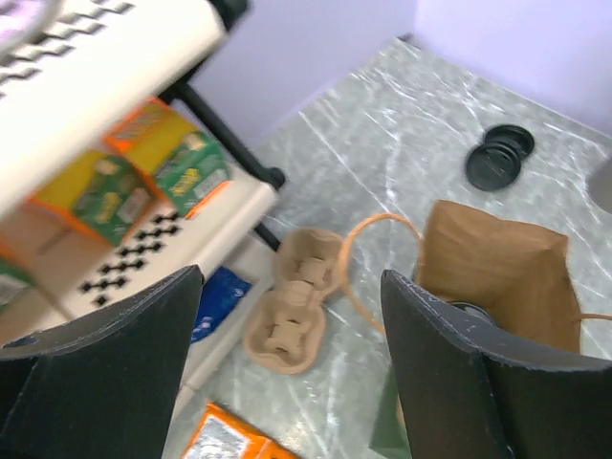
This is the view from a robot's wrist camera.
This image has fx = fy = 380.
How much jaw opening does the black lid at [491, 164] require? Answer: Probably around 9.0 centimeters.
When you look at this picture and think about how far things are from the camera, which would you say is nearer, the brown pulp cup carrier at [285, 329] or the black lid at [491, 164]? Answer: It's the brown pulp cup carrier.
